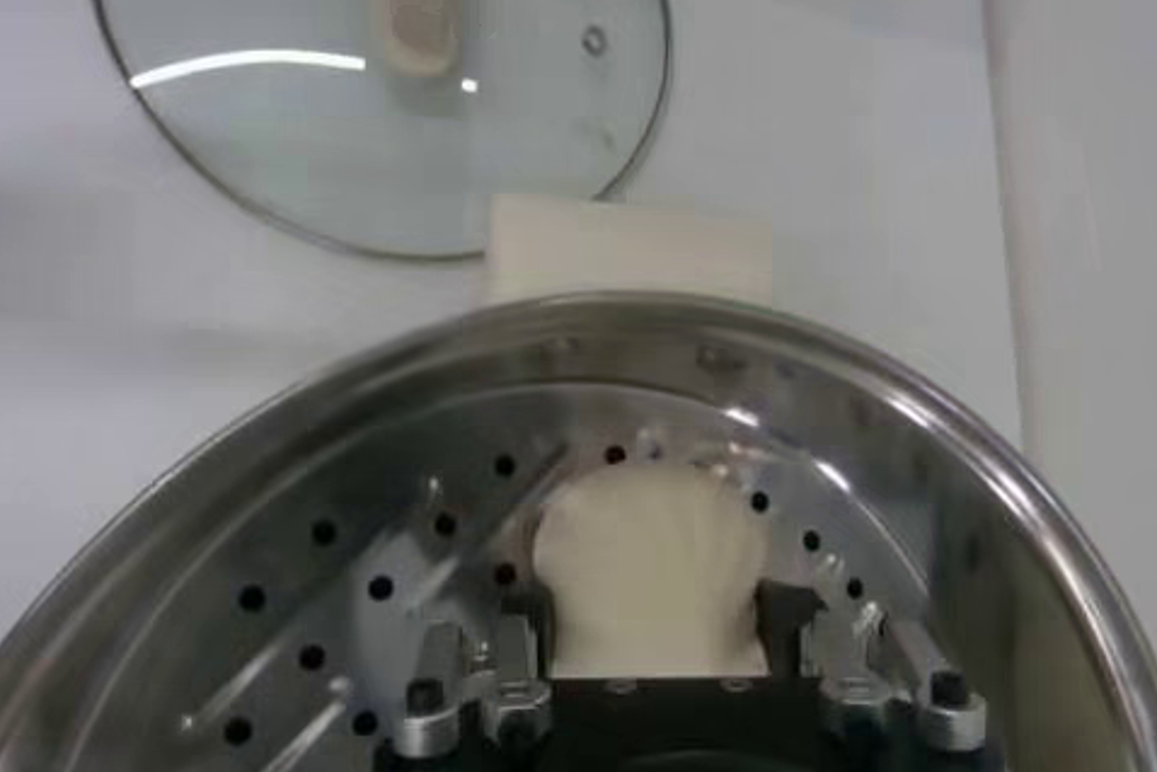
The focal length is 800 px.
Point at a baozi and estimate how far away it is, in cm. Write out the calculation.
Location: (652, 572)
Opposite edges: (536, 571), (763, 571)
Apparent size = 763 - 536 = 227 px
True size: about 6.8 cm
Depth = focal length * true size / apparent size = 800 * 6.8 / 227 = 24.0 cm
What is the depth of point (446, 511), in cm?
23.7
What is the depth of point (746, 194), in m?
0.458
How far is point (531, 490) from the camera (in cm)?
24.6
